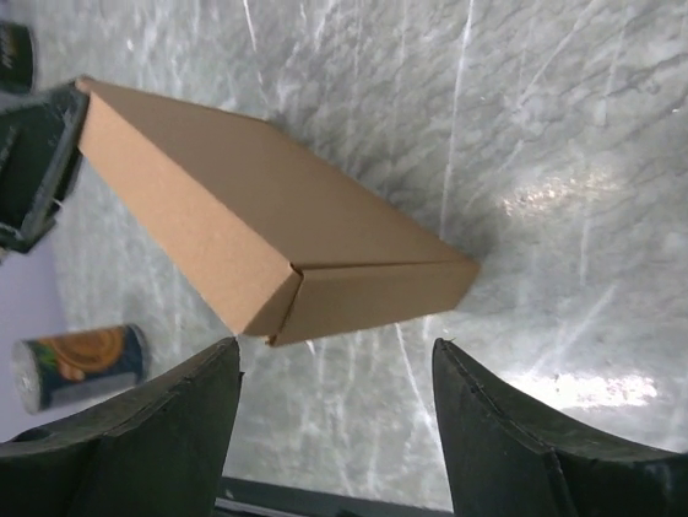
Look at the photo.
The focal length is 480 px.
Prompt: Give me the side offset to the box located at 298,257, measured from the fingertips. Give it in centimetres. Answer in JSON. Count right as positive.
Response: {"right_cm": -1.3}

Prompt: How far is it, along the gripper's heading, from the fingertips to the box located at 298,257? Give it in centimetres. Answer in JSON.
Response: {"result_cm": 3.1}

